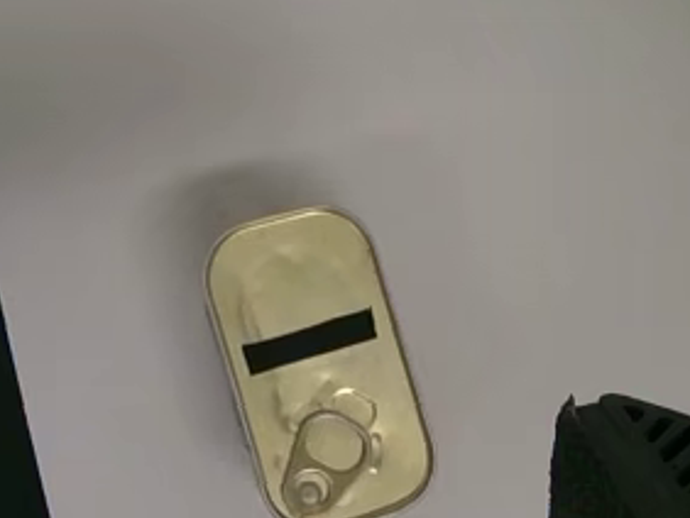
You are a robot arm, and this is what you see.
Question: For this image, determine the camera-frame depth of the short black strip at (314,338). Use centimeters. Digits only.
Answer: 30.4

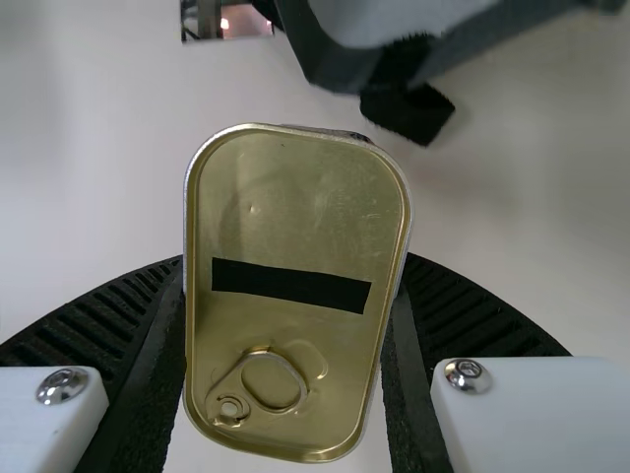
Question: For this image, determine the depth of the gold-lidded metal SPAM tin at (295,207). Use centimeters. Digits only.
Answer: 9.2

